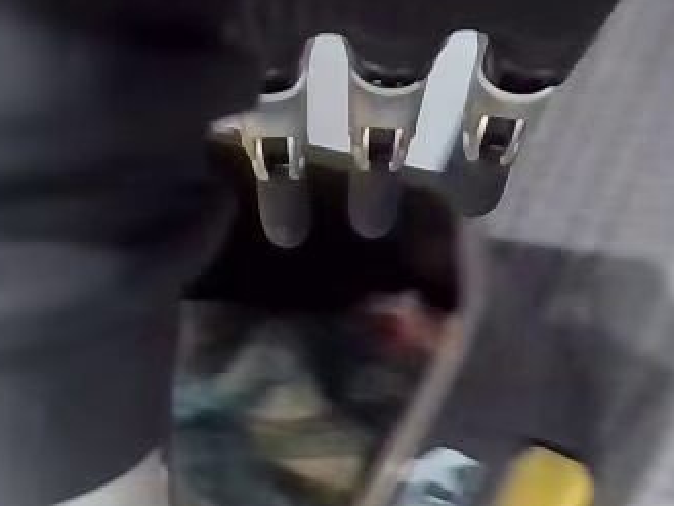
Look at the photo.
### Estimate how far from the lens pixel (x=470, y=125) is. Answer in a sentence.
Relative to the camera, pixel (x=470, y=125) sits at a depth of 15.4 cm.

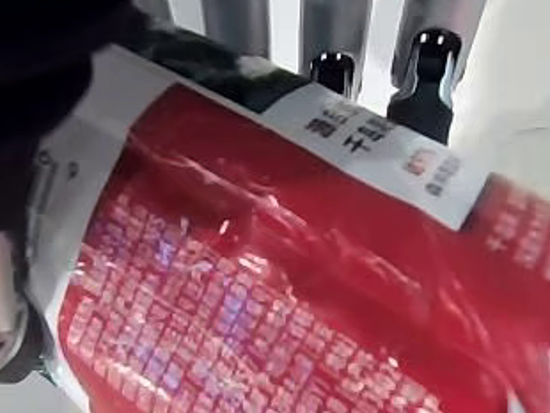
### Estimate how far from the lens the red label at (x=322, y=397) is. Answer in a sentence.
Relative to the camera, the red label at (x=322, y=397) sits at a depth of 7.3 cm.

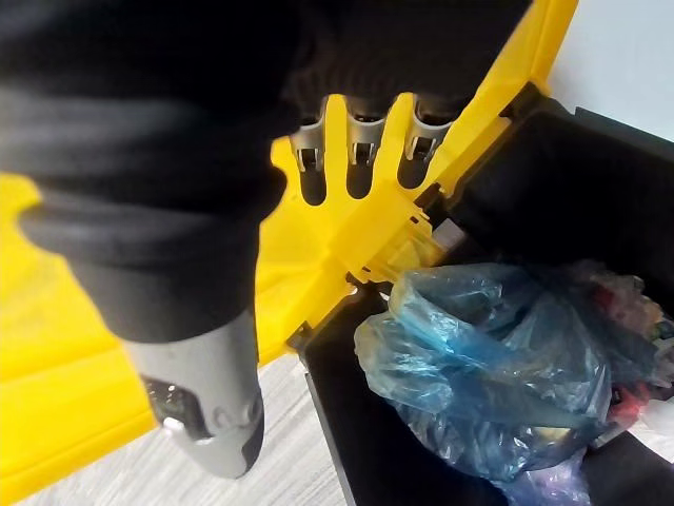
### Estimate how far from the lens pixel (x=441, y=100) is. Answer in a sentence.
Relative to the camera, pixel (x=441, y=100) sits at a depth of 9.6 cm.

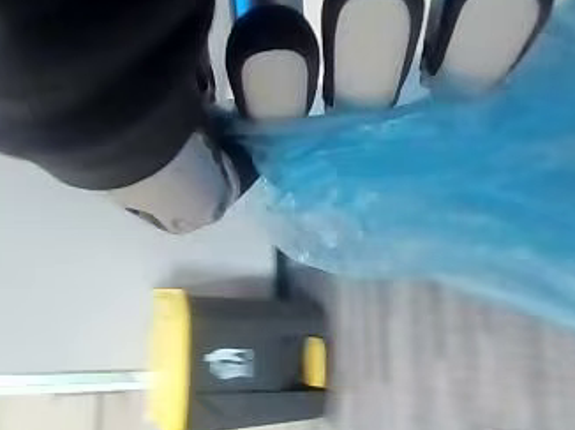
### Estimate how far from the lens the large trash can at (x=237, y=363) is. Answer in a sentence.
Relative to the camera, the large trash can at (x=237, y=363) sits at a depth of 145.9 cm.

